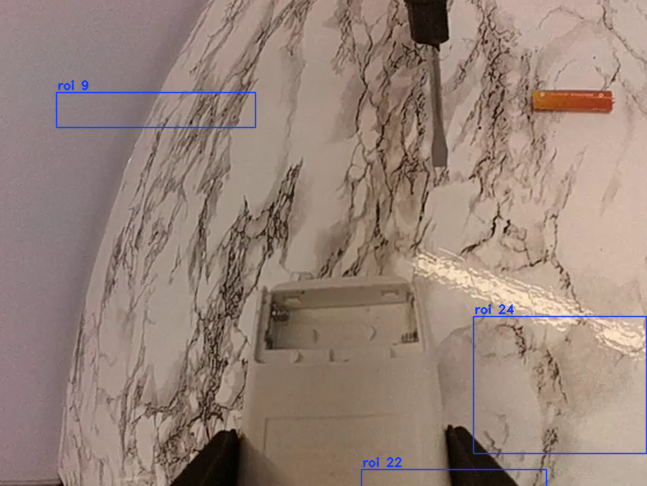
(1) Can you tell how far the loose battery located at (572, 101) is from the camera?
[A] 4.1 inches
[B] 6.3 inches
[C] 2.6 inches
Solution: B
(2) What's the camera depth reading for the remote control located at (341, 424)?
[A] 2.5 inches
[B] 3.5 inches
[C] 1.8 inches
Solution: B
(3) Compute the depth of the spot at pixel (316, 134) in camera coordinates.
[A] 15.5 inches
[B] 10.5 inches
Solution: B
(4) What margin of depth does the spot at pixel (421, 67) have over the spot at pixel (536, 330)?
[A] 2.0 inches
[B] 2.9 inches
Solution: B
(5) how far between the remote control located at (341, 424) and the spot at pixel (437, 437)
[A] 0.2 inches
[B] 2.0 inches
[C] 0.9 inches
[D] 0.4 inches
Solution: C
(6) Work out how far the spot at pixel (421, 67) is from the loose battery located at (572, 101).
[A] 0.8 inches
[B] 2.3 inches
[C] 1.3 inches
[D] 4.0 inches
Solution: D
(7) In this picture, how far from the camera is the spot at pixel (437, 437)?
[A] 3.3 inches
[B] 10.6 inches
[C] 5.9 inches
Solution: A
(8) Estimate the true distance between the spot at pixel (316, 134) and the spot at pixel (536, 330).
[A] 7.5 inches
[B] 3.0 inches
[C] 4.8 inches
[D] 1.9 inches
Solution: A
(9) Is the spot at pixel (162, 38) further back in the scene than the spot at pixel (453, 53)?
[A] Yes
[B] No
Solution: A
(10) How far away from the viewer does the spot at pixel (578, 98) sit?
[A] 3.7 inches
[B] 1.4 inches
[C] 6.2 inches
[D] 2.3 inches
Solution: C
